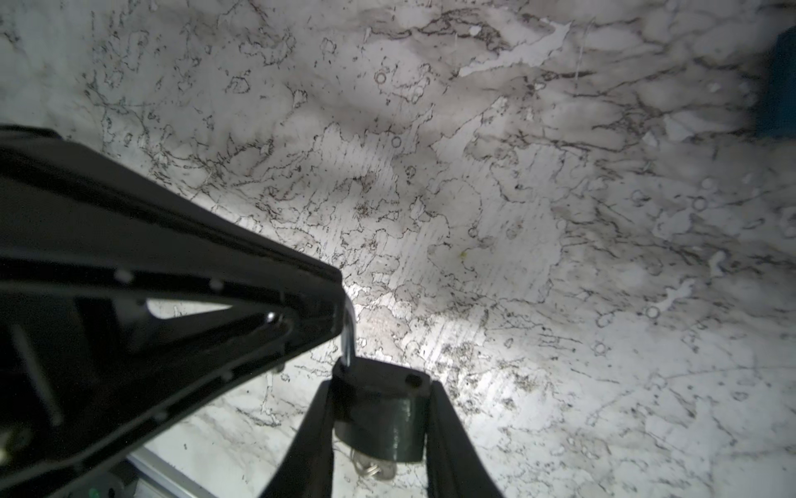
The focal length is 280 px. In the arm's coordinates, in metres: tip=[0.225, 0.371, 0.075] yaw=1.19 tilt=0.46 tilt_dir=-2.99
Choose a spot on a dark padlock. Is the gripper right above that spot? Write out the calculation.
Dark padlock: at (378, 424)
Spot straight below the gripper: (383, 397)
Error right in the picture ≈ 0.001 m
Error up in the picture ≈ -0.002 m
Picture right, in the arm's axes = (cos(yaw), sin(yaw)) = (cos(1.19), sin(1.19)) = (0.372, 0.928)
Picture up, in the arm's axes = (-sin(yaw), cos(yaw)) = (-0.928, 0.372)
Move = error right × picture right + error up × picture up = 0.001 × (0.372, 0.928) + (-0.002) × (-0.928, 0.372) = (0.002, 0.000) m
New position = tip + move = (0.225, 0.371) + (0.002, 0.000) = (0.227, 0.371) m
Distance to move = √(0.002² + 0.000²) = 0.002 m
Lined up (within 0.02 m)? 0.002 < 0.02, so yes
